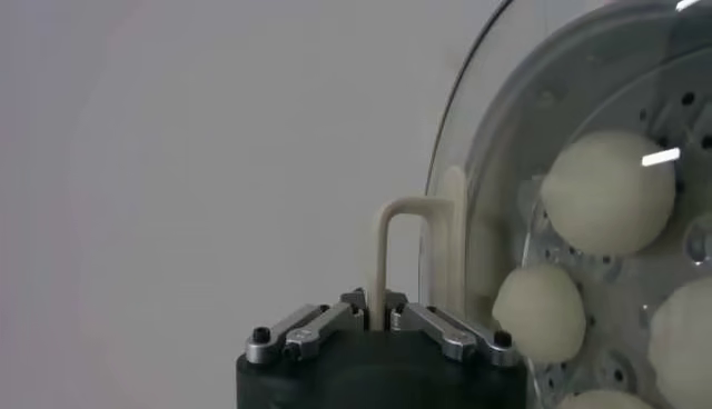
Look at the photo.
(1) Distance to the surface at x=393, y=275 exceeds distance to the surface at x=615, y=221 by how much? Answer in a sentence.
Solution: I'd say 0.254 m.
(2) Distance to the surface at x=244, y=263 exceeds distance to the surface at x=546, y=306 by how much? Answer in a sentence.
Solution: I'd say 0.188 m.
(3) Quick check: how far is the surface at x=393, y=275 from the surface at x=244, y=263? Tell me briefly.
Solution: ~0.188 m
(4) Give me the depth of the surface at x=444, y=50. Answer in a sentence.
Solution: I'd say 0.492 m.
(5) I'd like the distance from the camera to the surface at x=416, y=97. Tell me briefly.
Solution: 0.479 m.
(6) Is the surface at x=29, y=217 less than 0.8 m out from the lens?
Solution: Yes.
